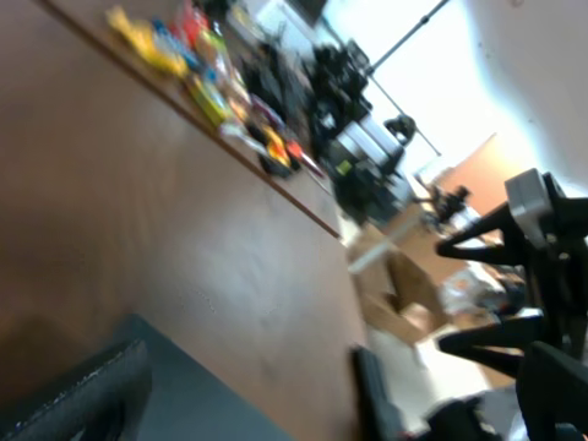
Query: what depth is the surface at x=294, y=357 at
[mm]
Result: about 574 mm
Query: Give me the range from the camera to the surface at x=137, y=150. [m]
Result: about 0.622 m
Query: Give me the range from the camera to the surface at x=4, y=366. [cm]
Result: about 31.6 cm
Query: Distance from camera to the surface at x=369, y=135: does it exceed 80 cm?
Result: yep
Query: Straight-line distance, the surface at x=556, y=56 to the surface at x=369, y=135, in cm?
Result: about 269.6 cm
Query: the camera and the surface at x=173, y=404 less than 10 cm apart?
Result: nope
